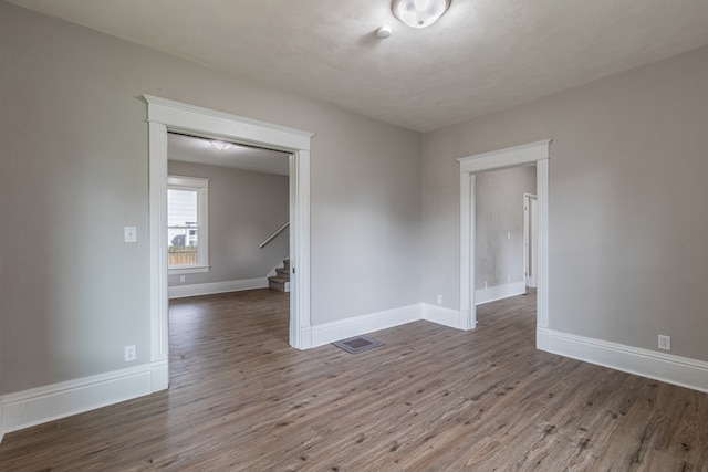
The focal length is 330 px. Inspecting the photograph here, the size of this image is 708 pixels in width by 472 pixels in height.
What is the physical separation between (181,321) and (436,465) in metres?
4.17

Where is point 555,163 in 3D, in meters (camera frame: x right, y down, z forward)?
(2.12, -0.77, 3.47)

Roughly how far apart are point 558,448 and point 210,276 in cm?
651

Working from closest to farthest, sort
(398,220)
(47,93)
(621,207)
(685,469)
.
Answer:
(685,469) < (47,93) < (621,207) < (398,220)

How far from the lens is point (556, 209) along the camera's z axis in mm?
3469

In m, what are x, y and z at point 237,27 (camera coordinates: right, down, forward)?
(-0.84, -1.50, 2.37)

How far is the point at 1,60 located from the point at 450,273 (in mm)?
4568

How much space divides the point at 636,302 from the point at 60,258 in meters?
4.66

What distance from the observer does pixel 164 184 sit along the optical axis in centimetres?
269

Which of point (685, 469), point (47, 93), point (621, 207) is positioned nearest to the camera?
point (685, 469)

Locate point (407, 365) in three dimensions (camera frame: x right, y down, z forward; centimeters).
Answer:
(52, 125, 320)

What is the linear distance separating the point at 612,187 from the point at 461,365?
7.22ft

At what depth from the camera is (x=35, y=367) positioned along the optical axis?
2.22m

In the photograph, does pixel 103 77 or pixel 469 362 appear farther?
pixel 469 362

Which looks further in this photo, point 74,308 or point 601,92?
point 601,92

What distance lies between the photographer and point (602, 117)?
315cm

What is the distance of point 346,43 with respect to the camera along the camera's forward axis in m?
2.57

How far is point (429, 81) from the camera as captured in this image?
3.18m

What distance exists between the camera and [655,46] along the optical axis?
103 inches

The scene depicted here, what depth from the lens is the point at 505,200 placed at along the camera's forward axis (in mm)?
6434

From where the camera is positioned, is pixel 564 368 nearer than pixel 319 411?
No

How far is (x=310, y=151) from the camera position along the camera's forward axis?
361 cm

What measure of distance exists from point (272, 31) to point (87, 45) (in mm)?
1341
